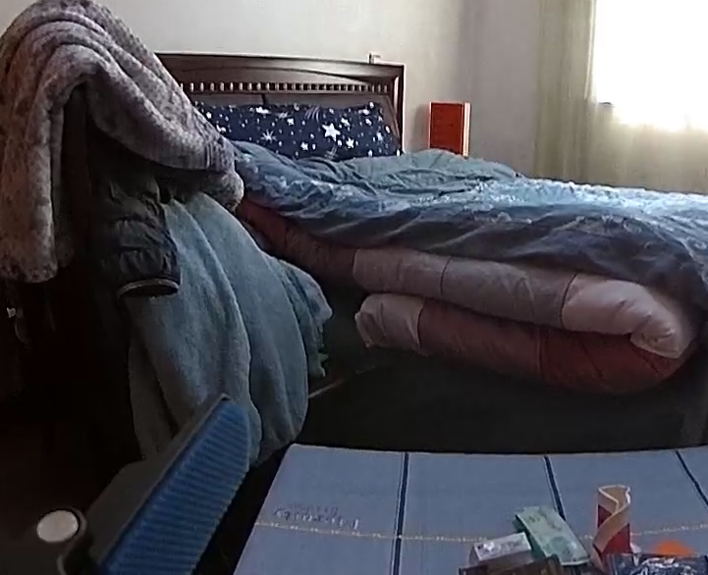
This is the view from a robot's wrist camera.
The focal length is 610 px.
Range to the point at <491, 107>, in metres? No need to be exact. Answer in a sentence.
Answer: It's 3.59 metres away.
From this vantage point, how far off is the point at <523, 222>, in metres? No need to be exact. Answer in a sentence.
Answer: I'd say 0.89 metres.
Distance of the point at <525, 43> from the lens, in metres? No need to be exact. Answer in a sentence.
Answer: The camera is 3.35 metres from the point at <525, 43>.
